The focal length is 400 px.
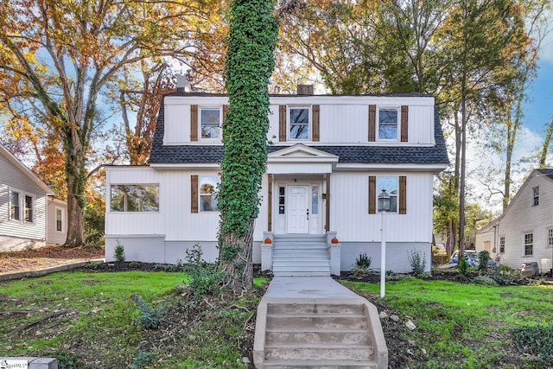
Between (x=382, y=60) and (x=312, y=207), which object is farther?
(x=382, y=60)

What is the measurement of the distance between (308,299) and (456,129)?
22.0 m

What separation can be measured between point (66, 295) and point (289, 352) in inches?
196

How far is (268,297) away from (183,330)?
1571mm

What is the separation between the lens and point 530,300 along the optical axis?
796cm

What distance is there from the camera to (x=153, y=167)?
13.3 m

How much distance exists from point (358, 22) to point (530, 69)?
11464mm

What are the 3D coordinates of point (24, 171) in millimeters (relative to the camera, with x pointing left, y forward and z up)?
(12824, 20219, 660)

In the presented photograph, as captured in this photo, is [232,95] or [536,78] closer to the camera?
[232,95]

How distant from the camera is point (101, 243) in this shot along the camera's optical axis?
23500 mm

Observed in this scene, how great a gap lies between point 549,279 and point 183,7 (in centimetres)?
2044

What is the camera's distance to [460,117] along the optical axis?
25516 millimetres

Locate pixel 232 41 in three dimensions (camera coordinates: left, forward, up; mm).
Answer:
(822, 7332, 2632)

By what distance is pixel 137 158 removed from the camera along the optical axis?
24.3m

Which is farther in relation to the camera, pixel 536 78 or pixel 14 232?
pixel 536 78

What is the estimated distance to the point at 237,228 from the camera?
6.91m

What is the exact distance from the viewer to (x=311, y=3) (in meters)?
20.6

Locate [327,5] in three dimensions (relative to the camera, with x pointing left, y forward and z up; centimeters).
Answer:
(-270, 2089, 941)

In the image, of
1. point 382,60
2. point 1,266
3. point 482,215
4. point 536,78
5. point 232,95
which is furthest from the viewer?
point 482,215

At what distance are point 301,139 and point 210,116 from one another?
333 cm

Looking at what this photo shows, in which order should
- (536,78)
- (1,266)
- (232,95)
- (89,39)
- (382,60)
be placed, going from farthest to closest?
(536,78), (382,60), (89,39), (1,266), (232,95)

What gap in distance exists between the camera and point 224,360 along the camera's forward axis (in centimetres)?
498

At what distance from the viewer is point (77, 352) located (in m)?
5.27
